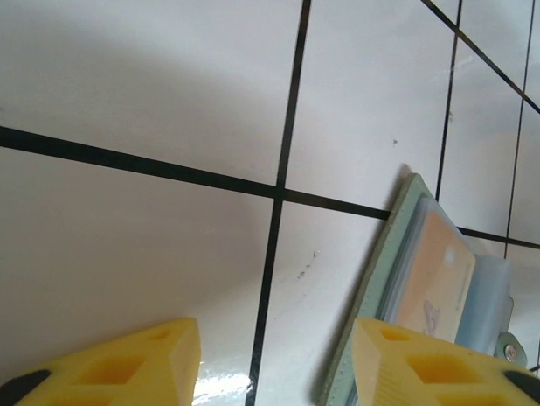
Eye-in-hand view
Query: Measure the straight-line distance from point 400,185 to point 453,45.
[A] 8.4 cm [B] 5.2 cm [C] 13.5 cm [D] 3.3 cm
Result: [A] 8.4 cm
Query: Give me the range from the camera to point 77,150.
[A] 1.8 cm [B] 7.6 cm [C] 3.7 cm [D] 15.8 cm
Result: [B] 7.6 cm
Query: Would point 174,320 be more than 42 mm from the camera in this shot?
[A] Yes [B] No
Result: [A] Yes
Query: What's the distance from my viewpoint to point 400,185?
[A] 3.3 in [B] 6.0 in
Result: [B] 6.0 in
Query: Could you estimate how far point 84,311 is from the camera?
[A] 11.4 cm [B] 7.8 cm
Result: [B] 7.8 cm
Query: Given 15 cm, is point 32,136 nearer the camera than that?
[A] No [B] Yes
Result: [B] Yes
